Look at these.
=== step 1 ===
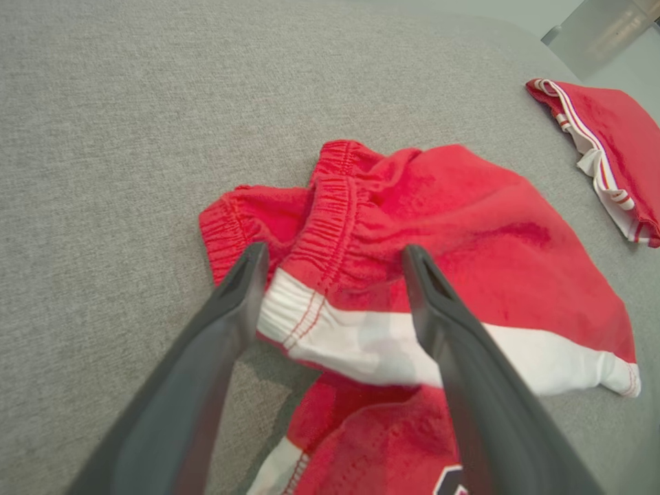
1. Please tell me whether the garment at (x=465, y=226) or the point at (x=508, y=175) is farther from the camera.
the point at (x=508, y=175)
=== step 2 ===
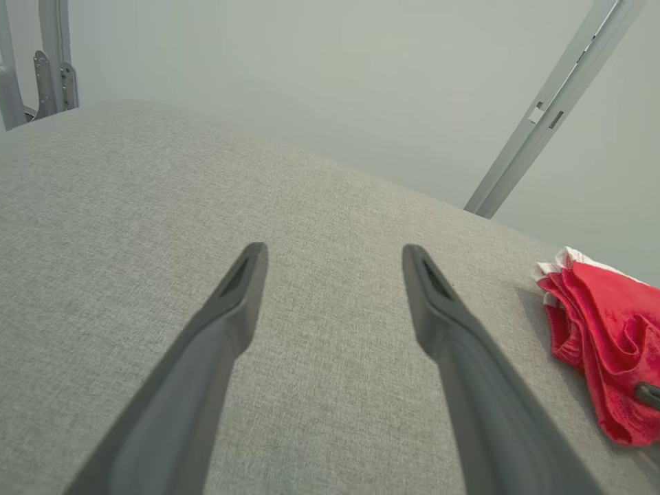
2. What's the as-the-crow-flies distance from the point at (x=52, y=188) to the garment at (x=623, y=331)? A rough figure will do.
442 millimeters
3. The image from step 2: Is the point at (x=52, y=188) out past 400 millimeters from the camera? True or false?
false
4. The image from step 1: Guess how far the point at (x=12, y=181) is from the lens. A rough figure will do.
138 millimeters
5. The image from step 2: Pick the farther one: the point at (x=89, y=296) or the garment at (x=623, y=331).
the garment at (x=623, y=331)
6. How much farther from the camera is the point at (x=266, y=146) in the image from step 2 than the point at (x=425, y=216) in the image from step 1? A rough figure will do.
271 millimeters
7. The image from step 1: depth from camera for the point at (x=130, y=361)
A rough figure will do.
130 millimeters
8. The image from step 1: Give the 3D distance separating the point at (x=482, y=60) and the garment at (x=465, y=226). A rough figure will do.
322 millimeters
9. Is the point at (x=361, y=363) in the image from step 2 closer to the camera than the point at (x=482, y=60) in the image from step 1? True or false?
true
